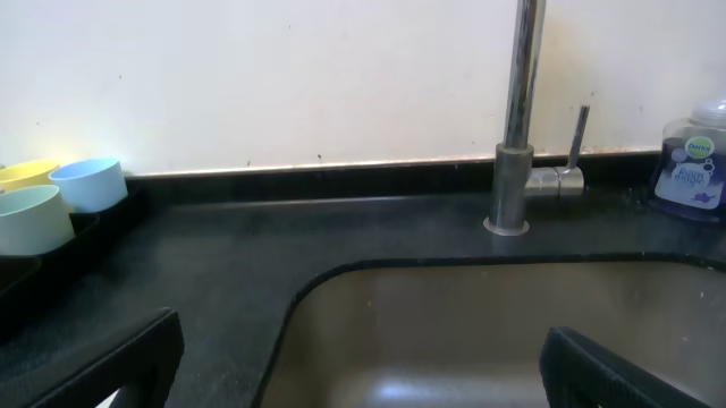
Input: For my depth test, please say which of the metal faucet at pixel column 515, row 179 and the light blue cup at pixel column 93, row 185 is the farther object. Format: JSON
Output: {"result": "light blue cup"}
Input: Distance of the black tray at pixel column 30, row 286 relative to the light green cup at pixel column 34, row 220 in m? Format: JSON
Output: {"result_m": 0.073}
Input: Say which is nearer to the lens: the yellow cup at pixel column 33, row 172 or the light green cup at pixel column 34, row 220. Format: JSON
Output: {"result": "light green cup"}
